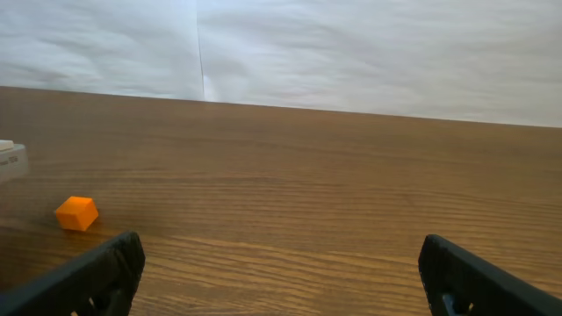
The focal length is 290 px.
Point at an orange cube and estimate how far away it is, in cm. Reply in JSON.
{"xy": [76, 213], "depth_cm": 31.1}
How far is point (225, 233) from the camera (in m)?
0.33
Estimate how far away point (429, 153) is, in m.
0.49
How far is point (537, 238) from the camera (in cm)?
33.9
